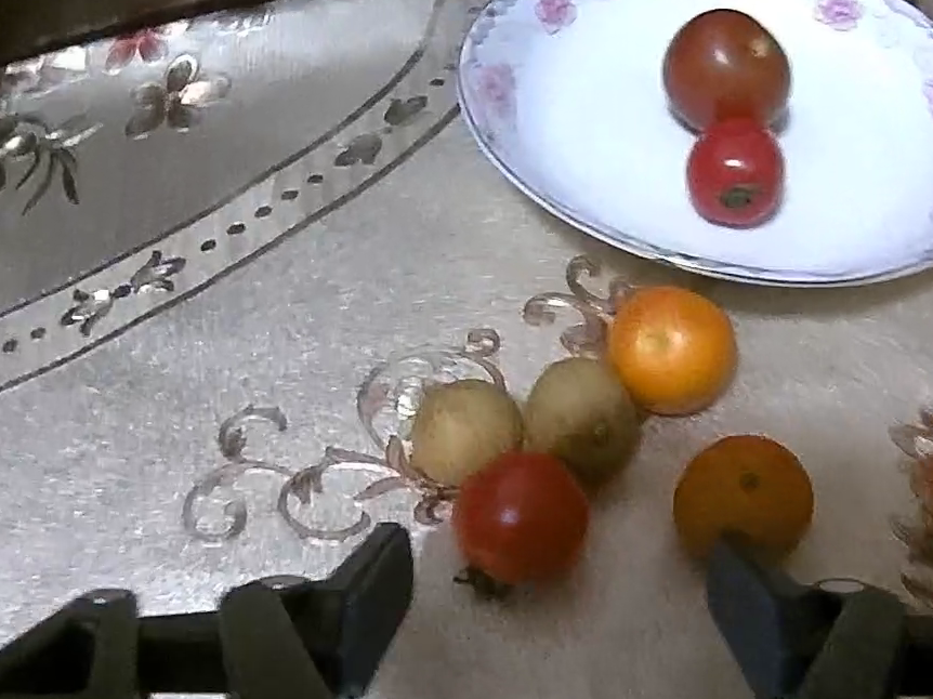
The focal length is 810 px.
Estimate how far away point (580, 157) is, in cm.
25.1
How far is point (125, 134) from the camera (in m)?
0.268
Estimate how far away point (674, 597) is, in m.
0.178
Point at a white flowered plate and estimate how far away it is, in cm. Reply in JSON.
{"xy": [507, 122], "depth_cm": 24.2}
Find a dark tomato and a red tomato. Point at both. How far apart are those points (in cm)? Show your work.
Dark tomato: pixel (724, 67), depth ≈ 23.2 cm
Red tomato: pixel (735, 172), depth ≈ 22.0 cm
Gap in the image plane ≈ 3.6 cm
Depth gap = 23.2 - 22.0 = 1.2 cm
Straight-line distance = sqrt(gap in the image plane^2 + depth gap^2) = sqrt(3.6^2 + 1.2^2) = 3.8 cm
